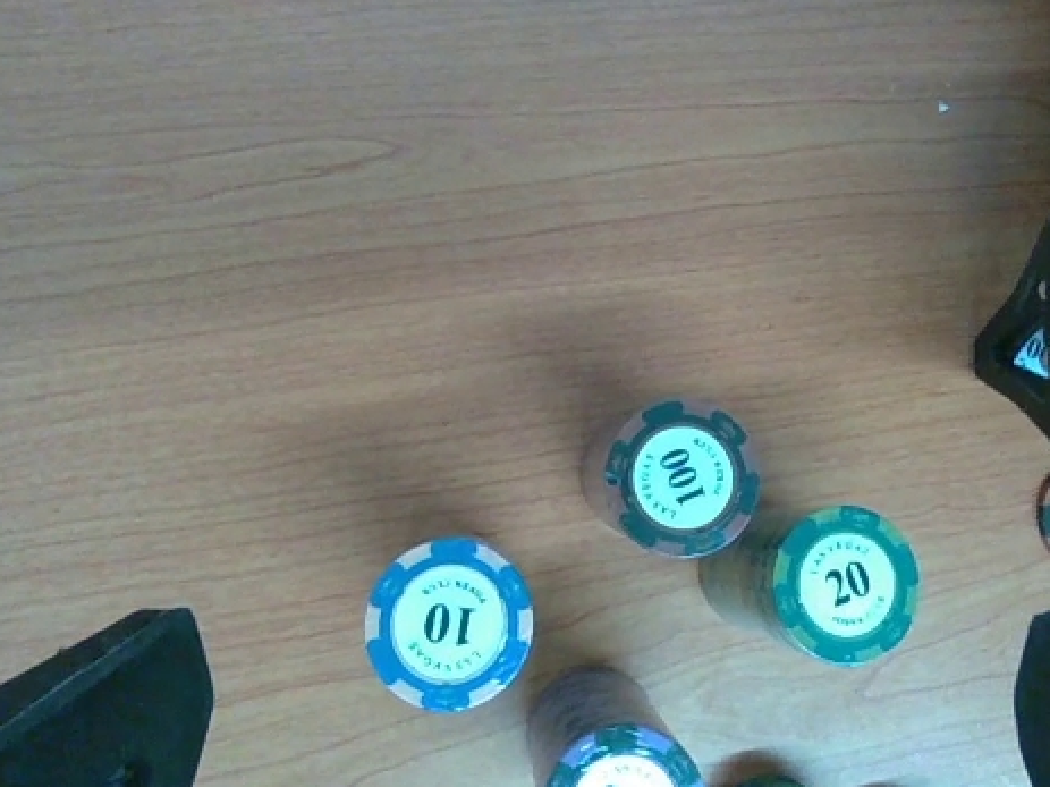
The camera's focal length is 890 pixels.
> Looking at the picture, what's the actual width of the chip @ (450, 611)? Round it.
roughly 4 cm
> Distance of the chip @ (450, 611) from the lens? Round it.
roughly 21 cm
